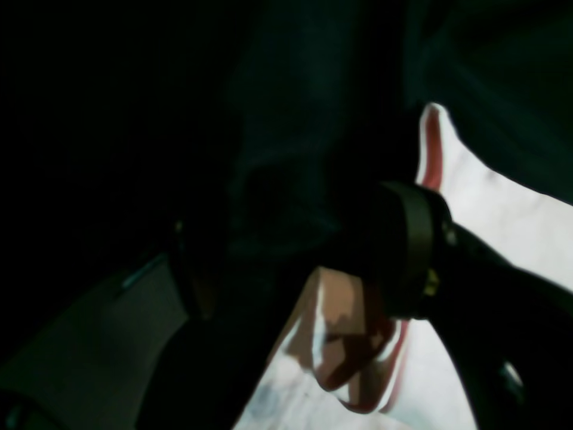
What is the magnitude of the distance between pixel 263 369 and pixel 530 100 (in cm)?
22.3

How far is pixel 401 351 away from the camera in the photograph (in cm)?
16.9

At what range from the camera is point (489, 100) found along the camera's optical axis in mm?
182

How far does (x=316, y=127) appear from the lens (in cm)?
19.5

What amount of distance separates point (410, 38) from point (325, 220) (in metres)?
0.117

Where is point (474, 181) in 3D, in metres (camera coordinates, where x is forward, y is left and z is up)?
(0.179, -0.108, 0.019)

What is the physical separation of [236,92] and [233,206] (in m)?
0.067

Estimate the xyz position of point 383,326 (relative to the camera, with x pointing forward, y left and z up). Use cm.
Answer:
(17.6, -5.4, -6.2)

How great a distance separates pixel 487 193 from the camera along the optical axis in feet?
0.583

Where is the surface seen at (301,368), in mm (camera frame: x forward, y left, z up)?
(189, -9, -90)

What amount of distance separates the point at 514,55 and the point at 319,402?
232mm

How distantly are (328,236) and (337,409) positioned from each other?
0.100 metres

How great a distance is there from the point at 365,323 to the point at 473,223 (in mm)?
83

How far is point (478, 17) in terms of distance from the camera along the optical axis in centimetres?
18.4

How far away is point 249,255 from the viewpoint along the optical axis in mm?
200

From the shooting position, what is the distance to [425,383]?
175mm

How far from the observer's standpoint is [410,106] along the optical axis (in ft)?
0.612

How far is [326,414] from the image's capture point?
184mm
